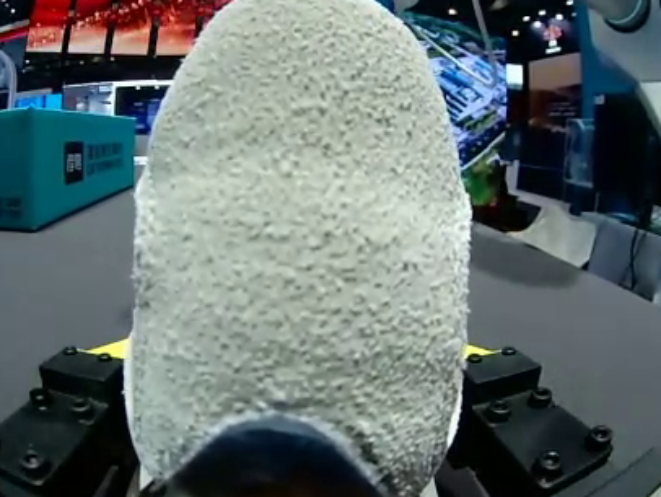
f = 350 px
From the camera's viewpoint, the farther of the spot at pixel (557, 328) and the spot at pixel (580, 189) is the spot at pixel (580, 189).
By my estimate, the spot at pixel (28, 313) is 0.149 m from the camera.
Straight-line distance, the spot at pixel (95, 147) to the spot at pixel (140, 51): 5.937 m.
